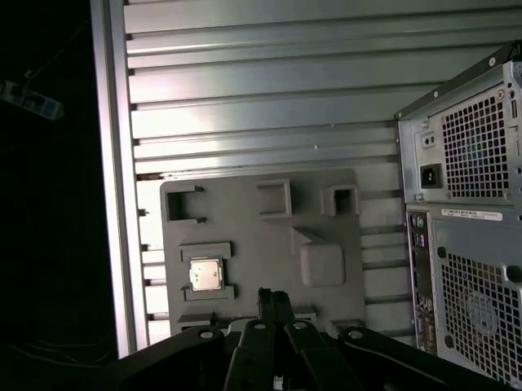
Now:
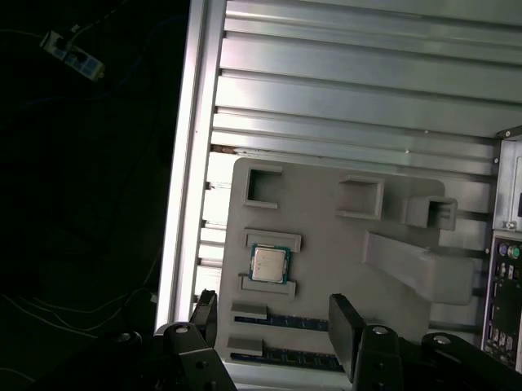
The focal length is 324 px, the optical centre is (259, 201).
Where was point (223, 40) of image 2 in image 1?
[130, 77]
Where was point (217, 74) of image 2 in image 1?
[130, 109]
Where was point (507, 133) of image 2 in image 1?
[400, 115]
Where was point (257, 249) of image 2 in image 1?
[192, 262]
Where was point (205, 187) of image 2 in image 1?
[139, 215]
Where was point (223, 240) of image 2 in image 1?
[163, 260]
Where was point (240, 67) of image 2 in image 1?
[151, 99]
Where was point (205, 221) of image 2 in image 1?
[147, 245]
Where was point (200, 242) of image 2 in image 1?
[143, 265]
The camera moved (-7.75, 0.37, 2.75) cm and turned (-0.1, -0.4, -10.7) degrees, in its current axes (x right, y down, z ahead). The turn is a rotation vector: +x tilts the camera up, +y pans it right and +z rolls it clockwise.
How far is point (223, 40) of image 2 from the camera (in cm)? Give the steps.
Match in image 1: (130, 77)
Lens distortion: small
Corrected for the turn = (130, 77) rotated by (0.1, 0.4, 10.7) degrees = (158, 55)
Parallax in x = 158 - 223 = -65 px
Pixels from centre = 158 - 259 = -101 px
Depth = (focal length · move right - pixels from centre · move ahead) / parallax = (324 · (-7.75) - (-101) · 2.75) / (-65) = (-2511 - (-277.75)) / (-65) = -2233.25 / (-65) = 34.4 cm
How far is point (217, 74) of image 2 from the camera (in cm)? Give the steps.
Match in image 1: (130, 109)
Lens distortion: small
Corrected for the turn = (130, 109) rotated by (0.1, 0.4, 10.7) degrees = (152, 87)
Parallax in x = 152 - 217 = -65 px
Pixels from centre = 152 - 259 = -107 px
Depth = (focal length · move right - pixels from centre · move ahead) / parallax = (324 · (-7.75) - (-107) · 2.75) / (-65) = (-2511 - (-294.25)) / (-65) = -2216.75 / (-65) = 34.1 cm
